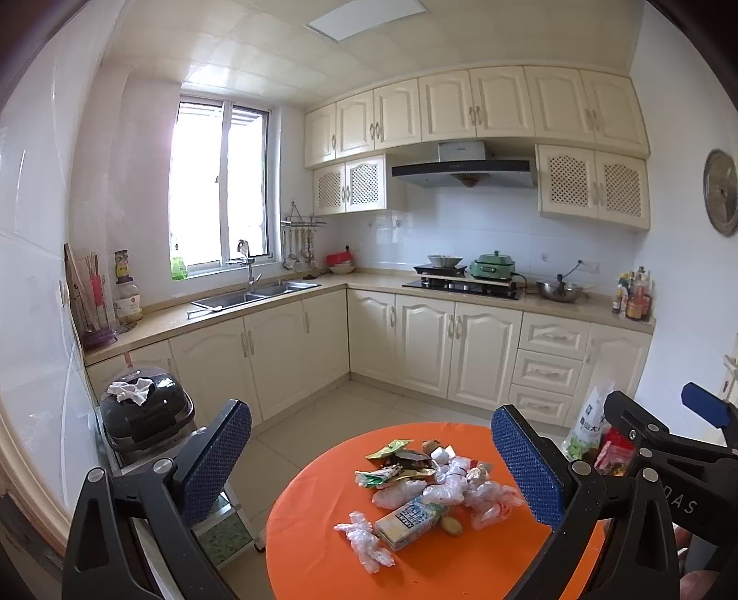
The estimated depth of the spot at pixel (456, 400) from the camera is 2.1 metres.
The camera sees the spot at pixel (204, 415) at a depth of 1.4 metres.
Relative to the camera, the spot at pixel (356, 111) sits at a depth of 2.0 metres.
The distance of the spot at pixel (265, 461) from the spot at pixel (356, 111) is about 2.7 metres.
The distance from the spot at pixel (519, 332) to the spot at pixel (199, 406) is 1.9 metres.
In camera coordinates, the spot at pixel (199, 406) has a depth of 1.4 metres.
